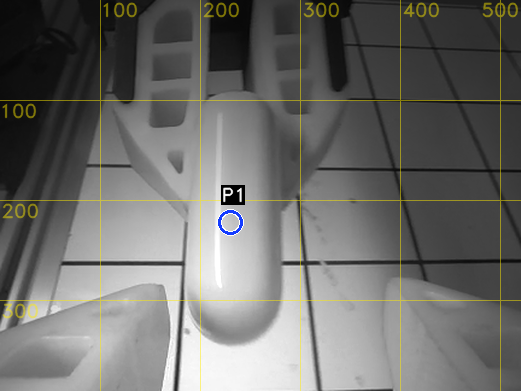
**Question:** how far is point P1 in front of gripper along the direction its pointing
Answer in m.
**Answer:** 0.011 meters

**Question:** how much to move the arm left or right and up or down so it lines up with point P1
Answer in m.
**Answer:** left: 0.009 meters and up: 0.012 meters

